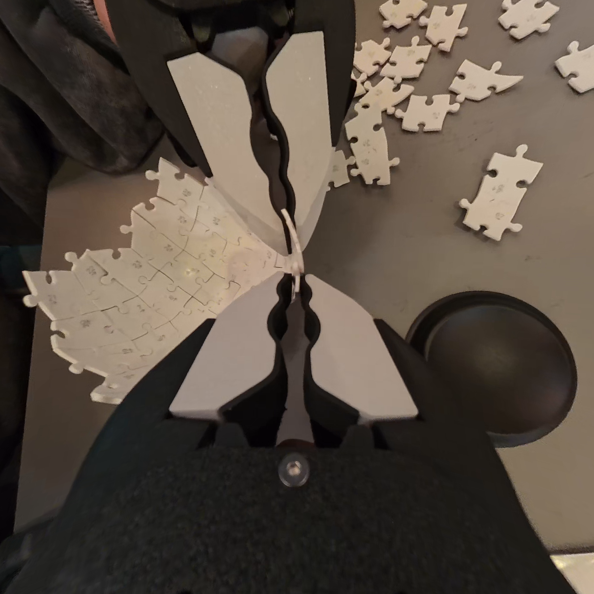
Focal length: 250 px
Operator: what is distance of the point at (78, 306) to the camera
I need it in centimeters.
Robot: Roughly 13.6 cm from the viewpoint.
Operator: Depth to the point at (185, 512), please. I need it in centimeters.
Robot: The camera is 4.3 cm from the point at (185, 512).
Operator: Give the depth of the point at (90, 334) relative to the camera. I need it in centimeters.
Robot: That's 13.6 cm.
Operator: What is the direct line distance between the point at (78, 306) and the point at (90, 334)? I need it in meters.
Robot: 0.017 m
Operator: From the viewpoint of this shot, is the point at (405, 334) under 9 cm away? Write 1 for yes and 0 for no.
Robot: 0
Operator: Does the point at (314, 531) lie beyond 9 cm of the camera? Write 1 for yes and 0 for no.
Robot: 0
